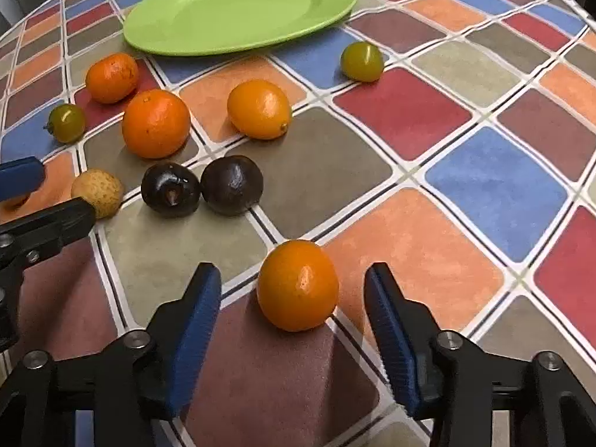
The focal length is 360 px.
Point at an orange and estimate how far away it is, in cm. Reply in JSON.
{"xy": [298, 283], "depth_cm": 11.8}
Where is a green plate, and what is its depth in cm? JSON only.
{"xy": [243, 6], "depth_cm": 31.6}
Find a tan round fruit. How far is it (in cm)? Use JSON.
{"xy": [93, 186], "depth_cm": 15.9}
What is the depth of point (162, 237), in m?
0.162
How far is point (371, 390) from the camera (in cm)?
11.2
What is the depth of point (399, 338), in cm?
8.0
